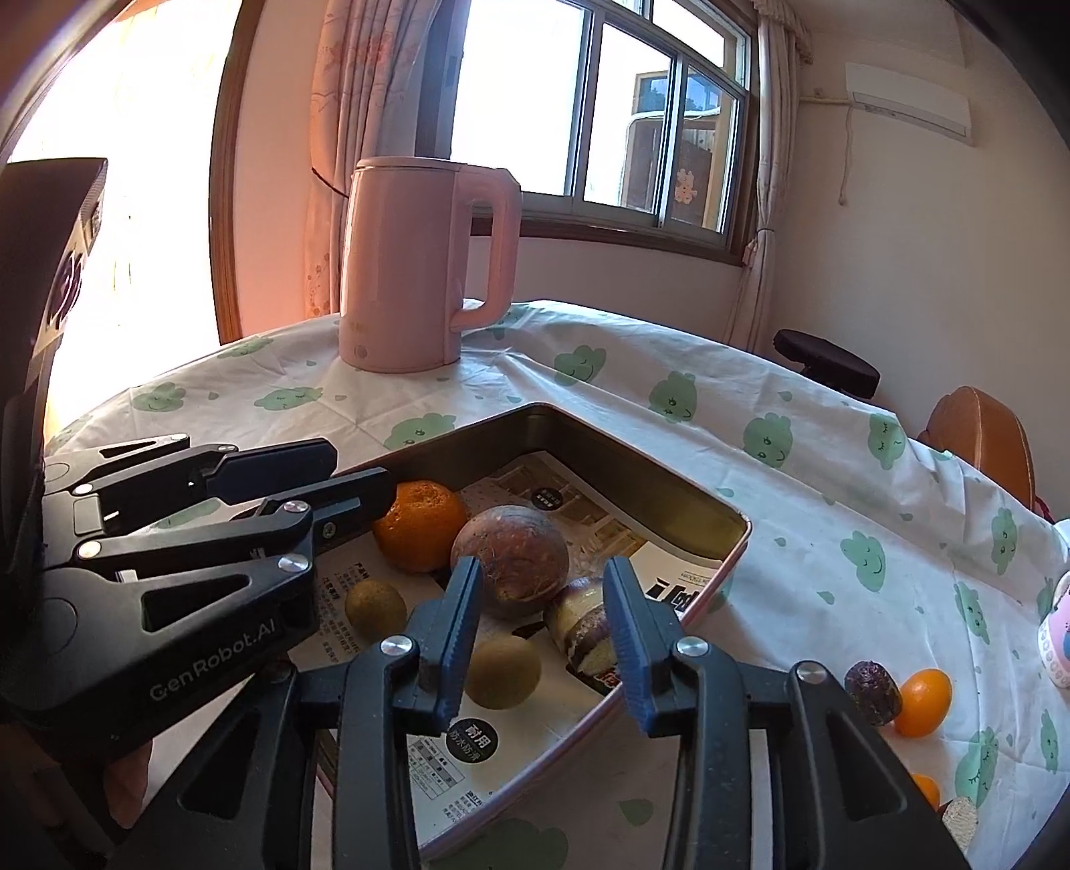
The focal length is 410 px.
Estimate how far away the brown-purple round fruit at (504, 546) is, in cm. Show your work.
Physical size ≈ 4.6 cm
Endpoints: (481, 512), (546, 606)
Size in the image = √((546 − 481)² + (606 − 512)²) = 114 px
Distance = focal length × physical size / size in the image = 410 × 4.6 / 114 = 16.5 cm
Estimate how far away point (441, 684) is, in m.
0.070
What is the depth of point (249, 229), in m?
0.686
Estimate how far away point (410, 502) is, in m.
0.179
